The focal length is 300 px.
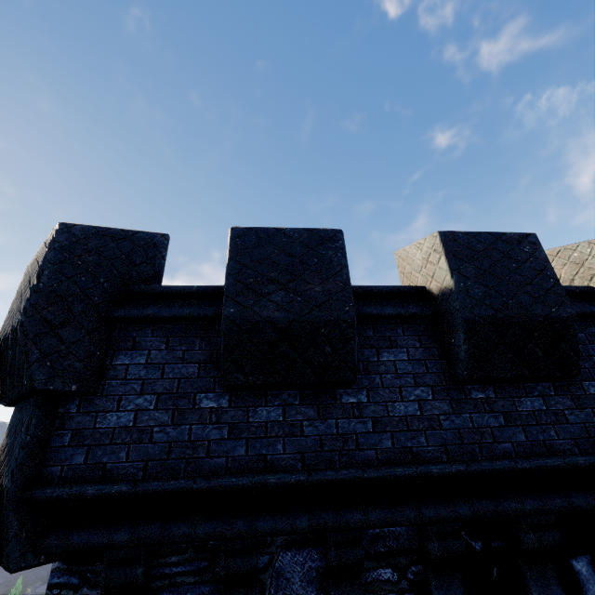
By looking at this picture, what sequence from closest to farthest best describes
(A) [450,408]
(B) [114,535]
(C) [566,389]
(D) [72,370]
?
(B) [114,535]
(D) [72,370]
(A) [450,408]
(C) [566,389]

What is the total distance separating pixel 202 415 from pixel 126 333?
4.17 feet

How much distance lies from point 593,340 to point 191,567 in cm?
533

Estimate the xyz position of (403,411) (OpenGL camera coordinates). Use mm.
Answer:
(1144, -1234, -3225)

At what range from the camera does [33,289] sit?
2912mm

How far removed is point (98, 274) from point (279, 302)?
7.00 ft

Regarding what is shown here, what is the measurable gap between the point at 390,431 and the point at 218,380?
1888 mm

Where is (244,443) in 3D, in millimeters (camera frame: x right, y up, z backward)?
(-522, -1455, -2957)

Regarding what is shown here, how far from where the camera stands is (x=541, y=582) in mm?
2959

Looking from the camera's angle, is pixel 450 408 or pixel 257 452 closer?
pixel 257 452

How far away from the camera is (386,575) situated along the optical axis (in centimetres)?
299

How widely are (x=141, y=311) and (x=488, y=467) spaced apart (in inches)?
158

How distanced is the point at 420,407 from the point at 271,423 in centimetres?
163

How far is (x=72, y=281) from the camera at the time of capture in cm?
318

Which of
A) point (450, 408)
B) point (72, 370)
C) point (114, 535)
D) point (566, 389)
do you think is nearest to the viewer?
point (114, 535)

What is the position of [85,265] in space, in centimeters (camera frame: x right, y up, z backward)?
(-237, 36, -332)

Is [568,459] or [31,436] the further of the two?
[568,459]

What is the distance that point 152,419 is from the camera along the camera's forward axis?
298 centimetres

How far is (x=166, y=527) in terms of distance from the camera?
2680 millimetres

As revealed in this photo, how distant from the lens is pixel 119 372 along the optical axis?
3150mm

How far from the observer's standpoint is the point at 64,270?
315 centimetres

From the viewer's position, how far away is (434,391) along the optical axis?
3.35 meters

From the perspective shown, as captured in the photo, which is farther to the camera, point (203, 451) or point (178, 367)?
point (178, 367)
